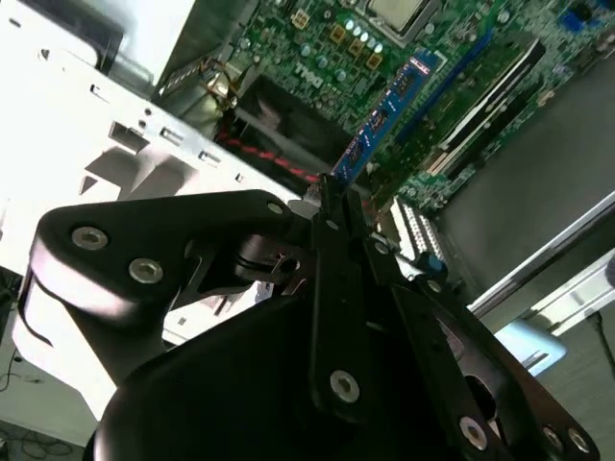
closer: pixel (284,440) or pixel (162,82) ... pixel (284,440)
pixel (395,177) to pixel (284,440) dist ... 27.2cm
pixel (84,424) camera distance ... 201.2cm
pixel (19,399) z distance from camera ... 190.5cm
closest to lens, pixel (77,301) or pixel (251,45) ... pixel (77,301)
pixel (395,177) distance from viewpoint ... 31.1cm
estimated 3D distance, pixel (19,399) to pixel (162,82) ... 238.3cm
Euclidean pixel (84,424)–pixel (77,301) ... 248.3cm
